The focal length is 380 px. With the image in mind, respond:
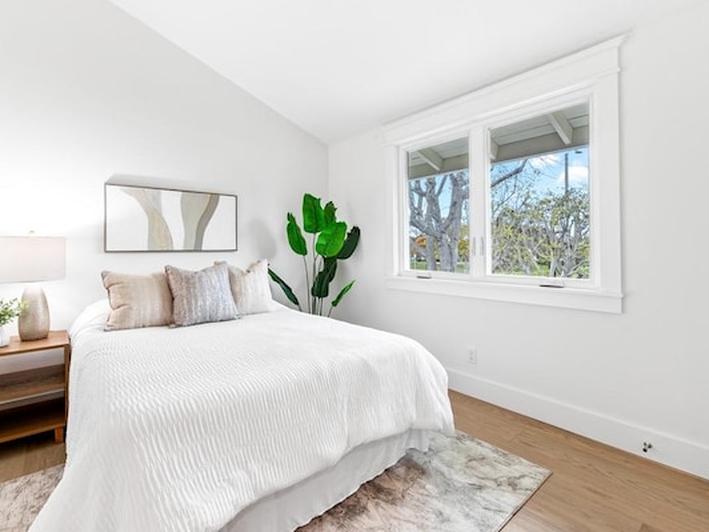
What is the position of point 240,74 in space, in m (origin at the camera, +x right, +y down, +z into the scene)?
(-0.99, -1.65, 3.15)

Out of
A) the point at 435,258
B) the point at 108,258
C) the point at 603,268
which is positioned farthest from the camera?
the point at 435,258

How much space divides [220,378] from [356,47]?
2342 mm

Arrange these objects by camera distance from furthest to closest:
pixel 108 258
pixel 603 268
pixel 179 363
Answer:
pixel 108 258 > pixel 603 268 > pixel 179 363

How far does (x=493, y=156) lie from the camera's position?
111 inches

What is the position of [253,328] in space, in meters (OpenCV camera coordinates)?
(-0.60, 0.37, 2.19)

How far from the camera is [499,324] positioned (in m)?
2.71

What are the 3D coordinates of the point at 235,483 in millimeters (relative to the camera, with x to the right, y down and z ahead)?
(-393, 710, 1210)

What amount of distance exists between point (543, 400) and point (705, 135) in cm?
166

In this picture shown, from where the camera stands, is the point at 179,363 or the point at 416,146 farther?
the point at 416,146

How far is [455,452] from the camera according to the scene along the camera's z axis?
2.09 meters

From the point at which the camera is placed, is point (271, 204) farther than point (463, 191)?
Yes

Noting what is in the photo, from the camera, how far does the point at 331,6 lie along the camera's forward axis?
2.31 metres

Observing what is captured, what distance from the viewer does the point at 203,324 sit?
7.55 feet

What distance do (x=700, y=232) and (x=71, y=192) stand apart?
368 centimetres

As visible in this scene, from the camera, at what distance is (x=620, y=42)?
2.11 metres

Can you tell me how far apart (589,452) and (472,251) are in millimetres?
1401

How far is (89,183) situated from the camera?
2541 mm

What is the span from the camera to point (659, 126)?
202 cm

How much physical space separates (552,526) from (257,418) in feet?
4.18

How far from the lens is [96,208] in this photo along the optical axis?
2.57 meters

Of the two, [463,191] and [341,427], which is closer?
[341,427]

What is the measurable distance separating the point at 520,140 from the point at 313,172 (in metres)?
2.02
